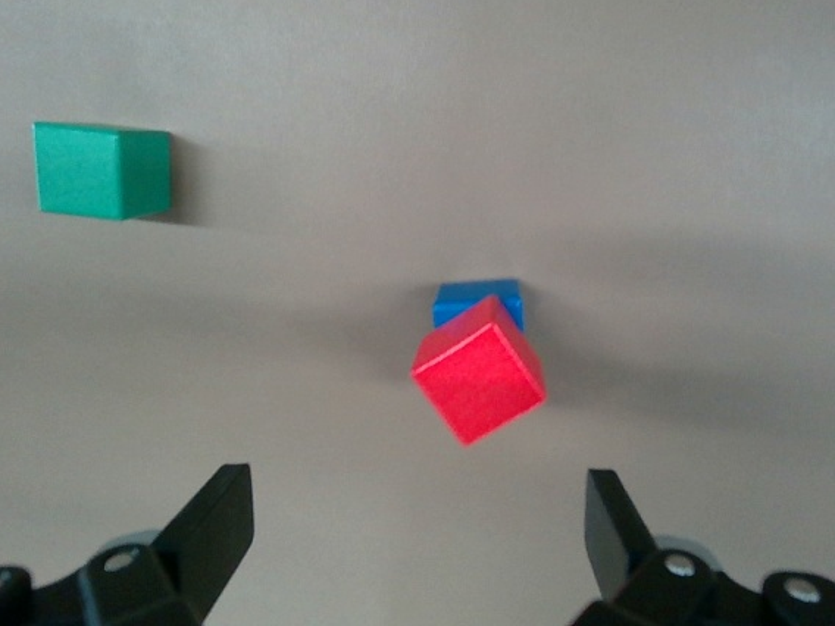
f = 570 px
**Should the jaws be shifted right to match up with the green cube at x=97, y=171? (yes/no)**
No.

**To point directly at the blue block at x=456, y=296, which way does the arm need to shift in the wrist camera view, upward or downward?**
In the picture, up.

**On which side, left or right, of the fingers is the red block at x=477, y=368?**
For the red block at x=477, y=368, it's right.

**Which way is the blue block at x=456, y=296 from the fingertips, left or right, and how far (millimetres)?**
9 mm to the right, roughly.

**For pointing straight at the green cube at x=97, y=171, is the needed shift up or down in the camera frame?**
Up in the wrist-cam view.

